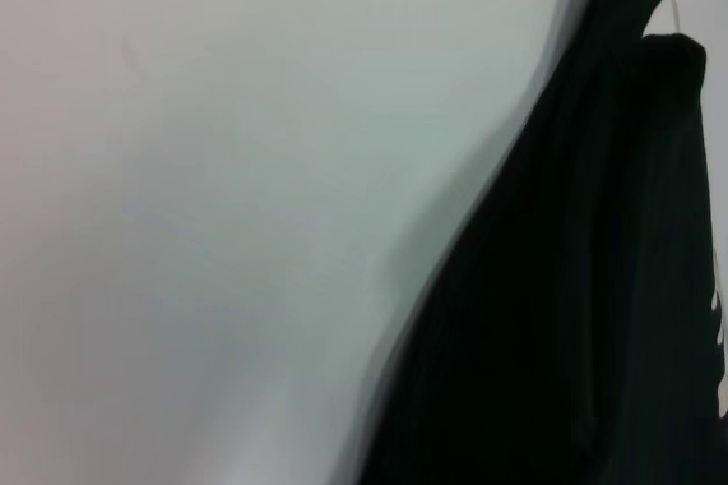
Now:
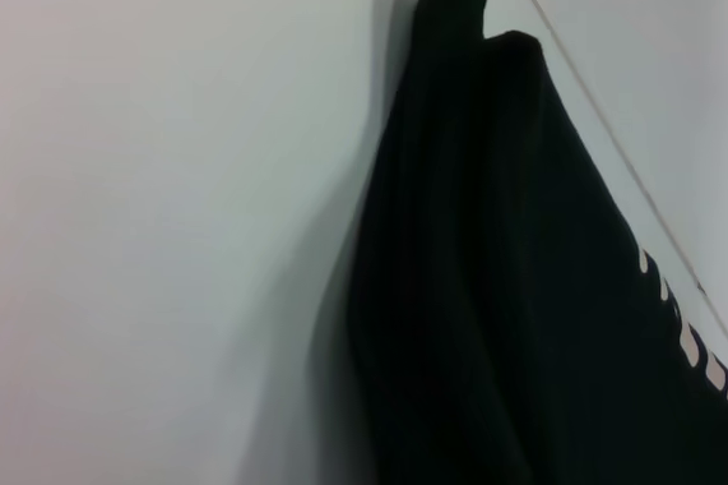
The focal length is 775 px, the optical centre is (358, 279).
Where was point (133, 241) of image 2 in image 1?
[345, 103]
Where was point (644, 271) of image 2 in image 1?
[713, 308]
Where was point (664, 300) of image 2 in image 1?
[718, 344]
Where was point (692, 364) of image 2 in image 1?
[721, 414]
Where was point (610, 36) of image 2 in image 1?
[723, 86]
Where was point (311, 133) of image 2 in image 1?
[491, 67]
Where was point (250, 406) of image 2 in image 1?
[389, 296]
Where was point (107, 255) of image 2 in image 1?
[325, 107]
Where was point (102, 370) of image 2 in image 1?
[297, 209]
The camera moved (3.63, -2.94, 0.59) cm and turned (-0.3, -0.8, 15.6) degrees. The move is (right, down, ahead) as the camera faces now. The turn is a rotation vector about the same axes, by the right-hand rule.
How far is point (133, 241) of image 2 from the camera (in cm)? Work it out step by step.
Match in image 1: (345, 103)
Lens distortion: small
With the camera's turn undone = (345, 103) rotated by (0.3, 0.8, -15.6) degrees = (308, 107)
Shift in x = 308 − 133 = 175 px
Pixels from centre = 308 − 358 = -50 px
Depth = (focal length × move right − pixels from centre × move ahead) ÷ shift = (775 × 3.63 − (-50) × 0.59) ÷ 175 = (2813.25 − (-29.5)) ÷ 175 = 2842.75 ÷ 175 = 16.2 cm
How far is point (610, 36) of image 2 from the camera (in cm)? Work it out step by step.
Match in image 1: (723, 86)
Lens distortion: small
With the camera's turn undone = (723, 86) rotated by (0.3, 0.8, -15.6) degrees = (670, -13)
Shift in x = 670 − 610 = 60 px
Pixels from centre = 670 − 358 = 312 px
Depth = (focal length × move right − pixels from centre × move ahead) ÷ shift = (775 × 3.63 − 312 × 0.59) ÷ 60 = (2813.25 − 184.08) ÷ 60 = 2629.17 ÷ 60 = 43.8 cm
